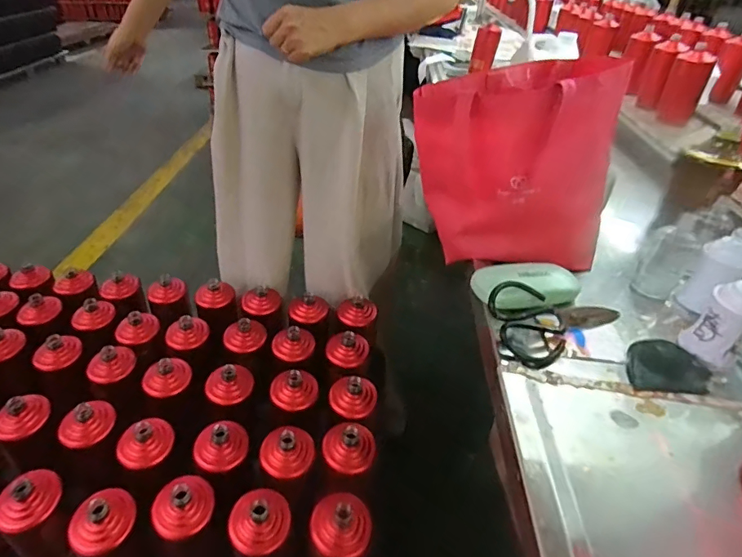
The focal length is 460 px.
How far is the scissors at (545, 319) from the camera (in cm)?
58.8
